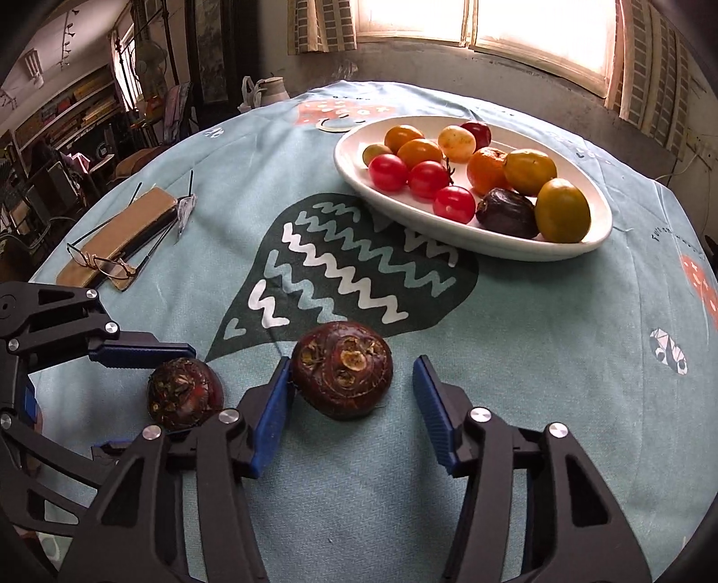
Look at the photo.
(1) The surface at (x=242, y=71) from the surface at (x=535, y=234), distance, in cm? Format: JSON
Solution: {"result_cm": 162}
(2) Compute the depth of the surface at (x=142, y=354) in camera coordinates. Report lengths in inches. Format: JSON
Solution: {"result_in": 4}
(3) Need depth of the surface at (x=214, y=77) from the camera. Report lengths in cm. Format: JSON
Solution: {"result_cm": 107}
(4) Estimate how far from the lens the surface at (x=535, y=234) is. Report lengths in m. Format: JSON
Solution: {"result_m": 0.15}
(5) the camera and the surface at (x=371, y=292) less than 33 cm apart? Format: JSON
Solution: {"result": true}
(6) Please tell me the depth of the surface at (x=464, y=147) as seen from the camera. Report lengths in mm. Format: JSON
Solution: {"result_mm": 229}
